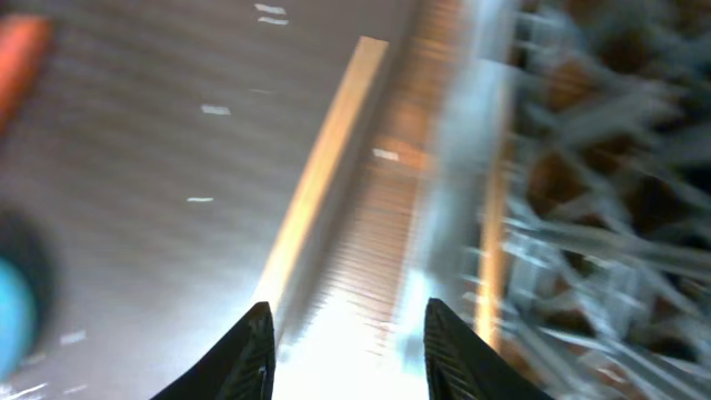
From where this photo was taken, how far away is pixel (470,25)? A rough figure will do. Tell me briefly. Around 9 inches.
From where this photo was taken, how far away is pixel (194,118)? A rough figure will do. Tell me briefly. Around 9 inches.
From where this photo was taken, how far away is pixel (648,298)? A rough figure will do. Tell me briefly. Around 8 inches.
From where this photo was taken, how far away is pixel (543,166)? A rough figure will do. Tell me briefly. Around 8 inches.
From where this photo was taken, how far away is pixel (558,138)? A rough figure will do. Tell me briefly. Around 8 inches.
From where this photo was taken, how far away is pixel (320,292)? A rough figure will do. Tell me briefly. Around 9 inches.
